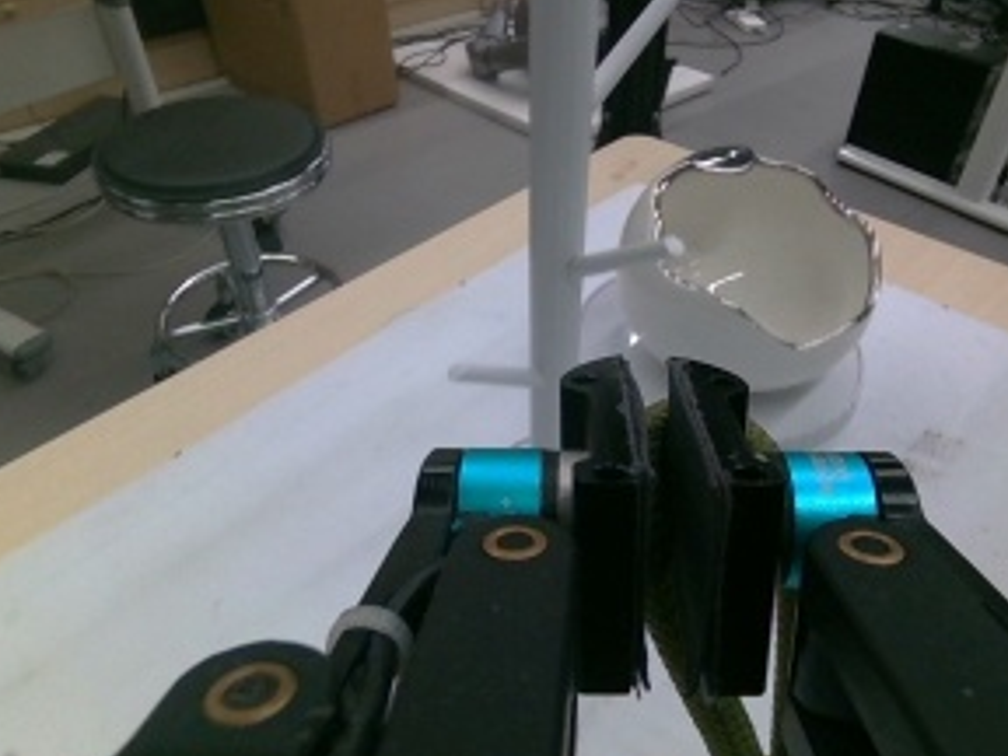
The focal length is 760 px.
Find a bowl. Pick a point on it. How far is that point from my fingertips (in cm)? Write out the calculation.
Where the fingertips would meet: at (639, 438), depth ≈ 11.4 cm
Bowl: at (799, 309), depth ≈ 41.5 cm
Ahead = object depth - fingertip depth = 41.5 - 11.4 = 30.1 cm
Right of the fingertips ≈ 11.3 cm
Down from the fingertips ≈ -5.1 cm
Distance = √(ahead² + right² + down²) = √(30.1² + 11.3² + (-5.1)²) = 32.6 cm
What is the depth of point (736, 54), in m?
2.779
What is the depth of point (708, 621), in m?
0.083
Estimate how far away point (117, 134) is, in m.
1.084
